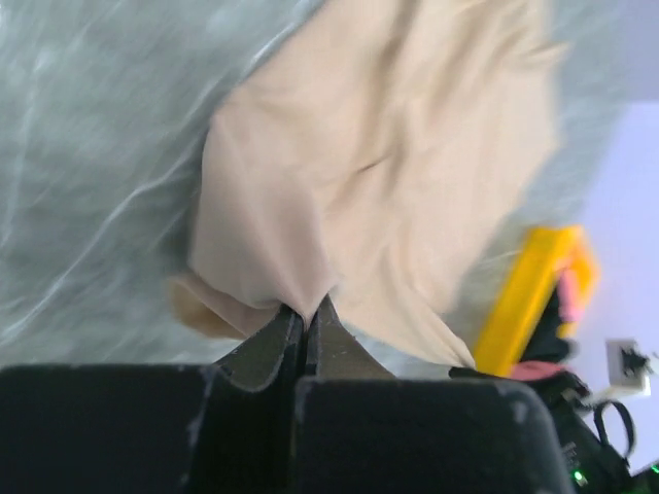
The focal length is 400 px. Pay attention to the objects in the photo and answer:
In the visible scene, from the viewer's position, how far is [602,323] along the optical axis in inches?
28.57

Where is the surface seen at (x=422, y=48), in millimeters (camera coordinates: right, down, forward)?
(81, -172, 343)

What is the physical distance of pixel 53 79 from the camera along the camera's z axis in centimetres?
19.1

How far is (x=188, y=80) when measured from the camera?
0.231 m

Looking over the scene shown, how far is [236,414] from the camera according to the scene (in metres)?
0.046

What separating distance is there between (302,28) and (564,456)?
38.7 centimetres

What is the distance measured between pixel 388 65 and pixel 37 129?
250 mm

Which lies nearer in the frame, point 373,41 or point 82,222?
point 82,222

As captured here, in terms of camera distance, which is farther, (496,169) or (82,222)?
(496,169)

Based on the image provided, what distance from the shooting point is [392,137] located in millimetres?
352

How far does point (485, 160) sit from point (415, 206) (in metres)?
0.134

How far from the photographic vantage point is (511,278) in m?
0.621

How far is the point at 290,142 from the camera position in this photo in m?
0.289

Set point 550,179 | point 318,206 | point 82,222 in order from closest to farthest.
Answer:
point 82,222, point 318,206, point 550,179

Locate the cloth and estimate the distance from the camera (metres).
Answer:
(350, 185), 0.338 metres

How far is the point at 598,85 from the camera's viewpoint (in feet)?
2.093

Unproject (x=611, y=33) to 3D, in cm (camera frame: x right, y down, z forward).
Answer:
(42.9, -32.8, 60.5)

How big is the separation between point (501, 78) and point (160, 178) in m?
0.387
